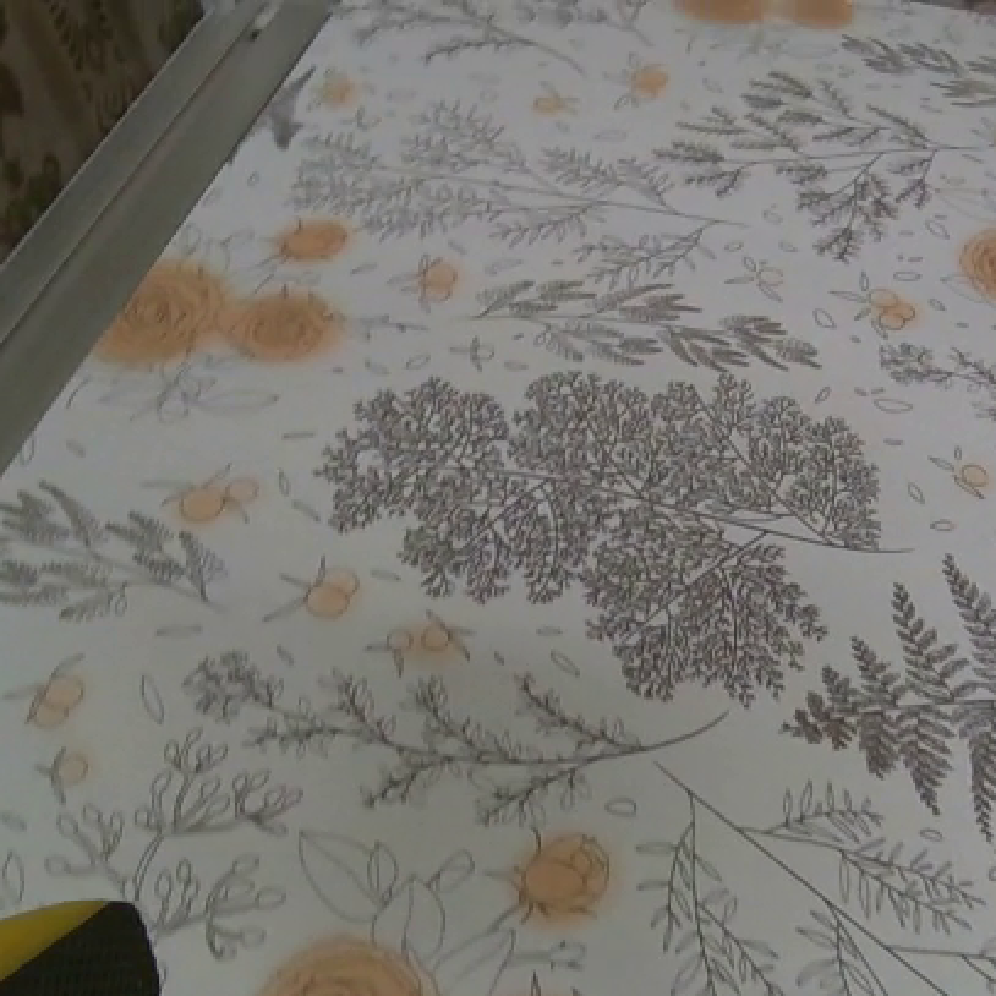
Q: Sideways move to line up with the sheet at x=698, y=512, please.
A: 26 mm right
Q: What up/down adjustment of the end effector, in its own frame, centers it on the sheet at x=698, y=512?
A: 24 mm down
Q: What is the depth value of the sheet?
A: 264 mm
